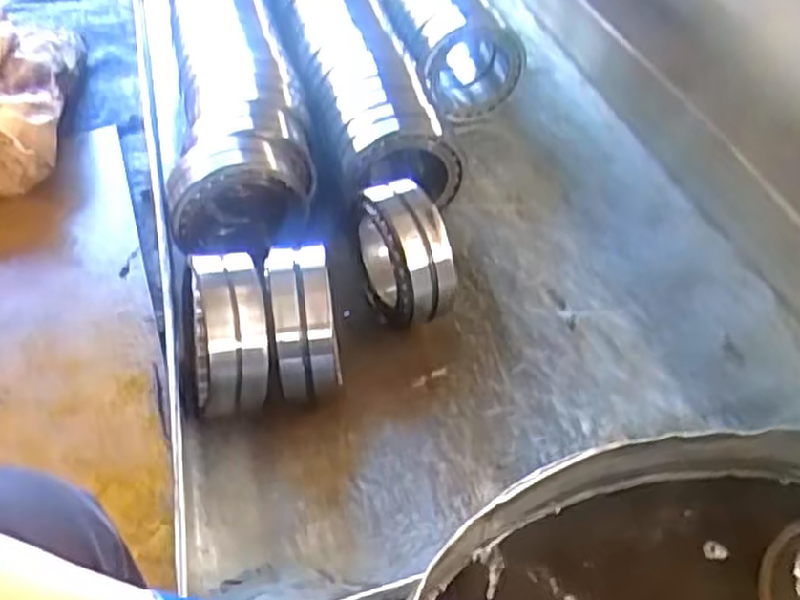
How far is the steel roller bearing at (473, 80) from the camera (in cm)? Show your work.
Edge pixels: (421, 68), (524, 68)
Real span: about 15.2 cm
Apparent span = 524 - 421 = 103 px
Focal length: about 750 px
Depth = focal length * real span / apparent span = 750 * 15.2 / 103 = 110.7 cm
